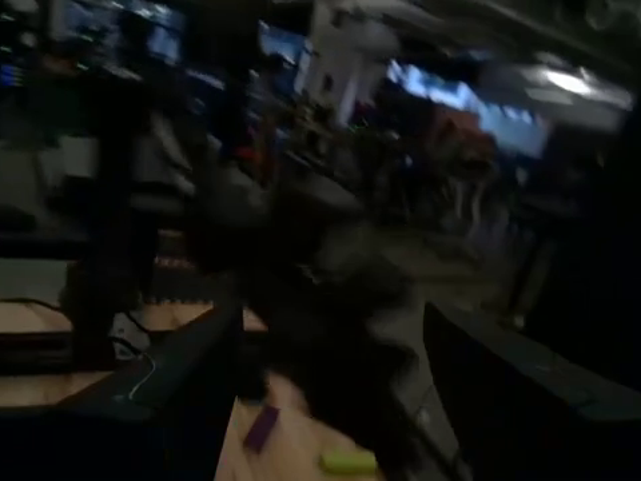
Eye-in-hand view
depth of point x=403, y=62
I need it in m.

5.07 m

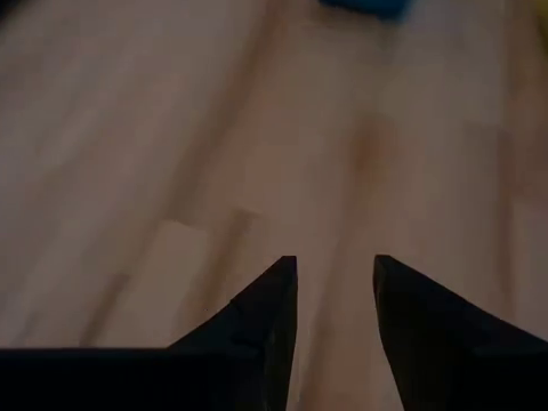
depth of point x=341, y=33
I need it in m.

0.40 m

